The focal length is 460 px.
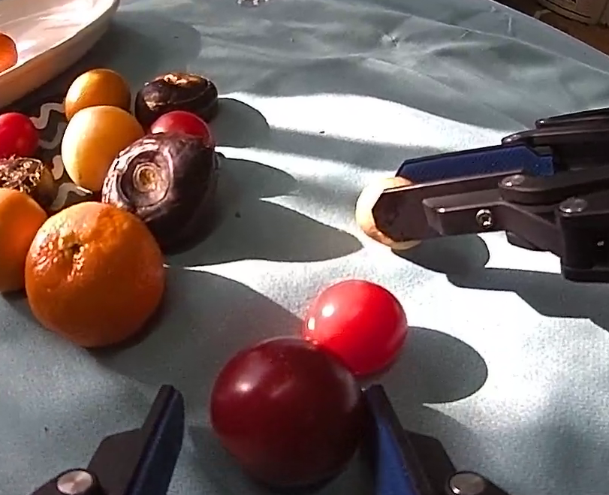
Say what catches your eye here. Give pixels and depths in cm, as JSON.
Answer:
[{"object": "dark plum", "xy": [287, 411], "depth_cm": 9.7}]

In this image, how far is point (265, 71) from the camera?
266 millimetres

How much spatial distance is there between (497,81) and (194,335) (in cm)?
25.1

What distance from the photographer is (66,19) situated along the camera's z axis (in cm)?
33.8

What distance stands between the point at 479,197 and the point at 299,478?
9.3 centimetres

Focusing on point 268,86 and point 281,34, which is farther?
point 281,34

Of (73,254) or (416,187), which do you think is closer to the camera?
(73,254)

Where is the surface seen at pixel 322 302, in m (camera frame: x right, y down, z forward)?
(0.005, 0.016, 0.136)

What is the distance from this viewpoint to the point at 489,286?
0.159 meters

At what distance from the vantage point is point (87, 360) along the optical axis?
13.5cm

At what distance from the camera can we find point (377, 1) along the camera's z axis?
14.46 inches

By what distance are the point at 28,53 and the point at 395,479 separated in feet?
1.224

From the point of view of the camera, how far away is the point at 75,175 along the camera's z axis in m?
0.181

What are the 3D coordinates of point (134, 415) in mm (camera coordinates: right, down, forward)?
(-50, 50, 124)

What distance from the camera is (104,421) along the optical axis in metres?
0.122

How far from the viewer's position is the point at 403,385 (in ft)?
0.449

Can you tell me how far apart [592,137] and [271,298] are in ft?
0.434

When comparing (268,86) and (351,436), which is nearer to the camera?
(351,436)
